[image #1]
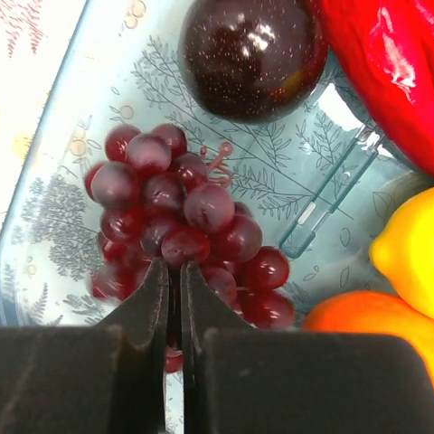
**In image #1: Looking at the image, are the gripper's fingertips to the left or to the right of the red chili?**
Left.

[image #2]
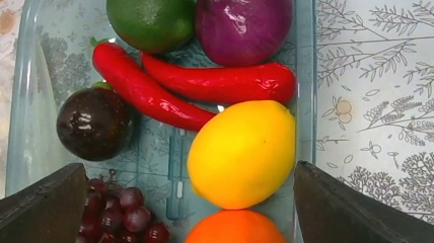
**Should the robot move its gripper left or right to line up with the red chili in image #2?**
Left.

